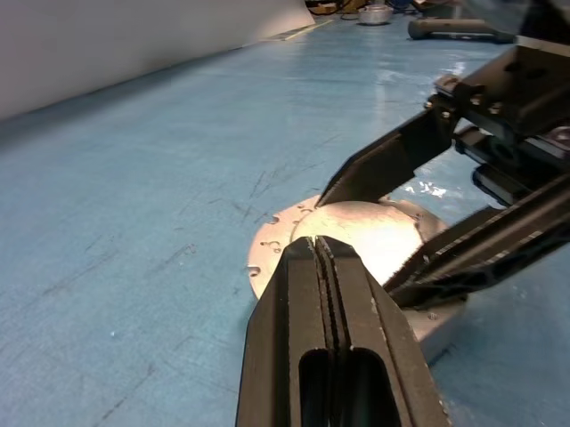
Question: how far away is the motor housing near x=443, y=327 from the camera in this shot
Use centimetres.
Answer: 12.2

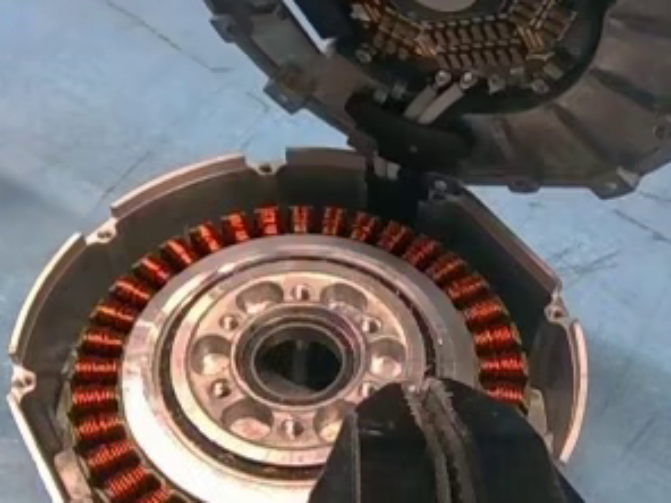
Question: how far away is the spot at x=520, y=359 from the camera in this shot
Use centimetres.
Answer: 15.4

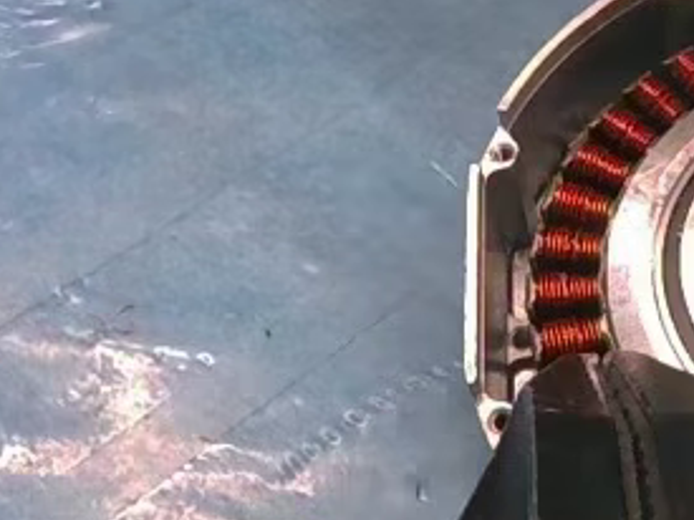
Question: how far away is the spot at x=291, y=41 from the camera in this shot
Use centimetres.
Answer: 17.5

